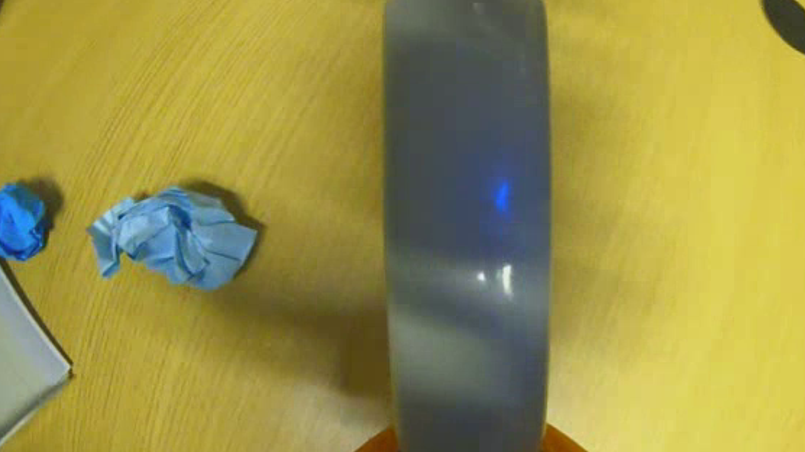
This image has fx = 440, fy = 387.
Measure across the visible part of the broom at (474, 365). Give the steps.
Actual span ≈ 3.6 cm
Edge pixels: (391, 367), (547, 365)
Span in pixels = √((547 - 391)² + (367 - 365)²) = 156 px
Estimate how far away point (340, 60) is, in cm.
16.5
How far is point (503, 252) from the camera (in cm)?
9.0
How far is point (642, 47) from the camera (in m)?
0.183
